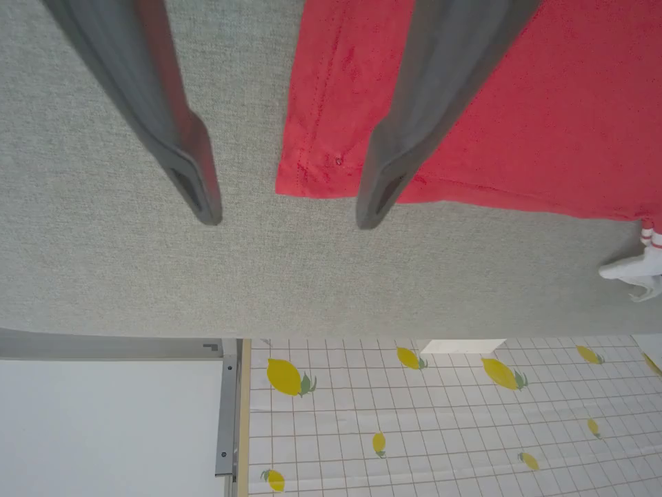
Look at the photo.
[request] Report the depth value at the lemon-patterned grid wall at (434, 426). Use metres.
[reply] around 0.810 metres
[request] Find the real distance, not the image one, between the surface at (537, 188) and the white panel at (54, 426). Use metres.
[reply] around 1.083 metres
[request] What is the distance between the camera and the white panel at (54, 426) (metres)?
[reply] around 0.761 metres
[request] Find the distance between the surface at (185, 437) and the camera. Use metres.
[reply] around 0.820 metres
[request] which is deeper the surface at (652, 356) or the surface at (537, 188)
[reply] the surface at (652, 356)
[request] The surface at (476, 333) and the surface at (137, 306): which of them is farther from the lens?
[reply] the surface at (476, 333)
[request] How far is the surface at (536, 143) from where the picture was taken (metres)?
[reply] around 0.201 metres
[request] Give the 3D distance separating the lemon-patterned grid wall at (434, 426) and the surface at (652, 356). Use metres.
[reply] around 0.848 metres
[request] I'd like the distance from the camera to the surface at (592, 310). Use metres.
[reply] around 0.378 metres
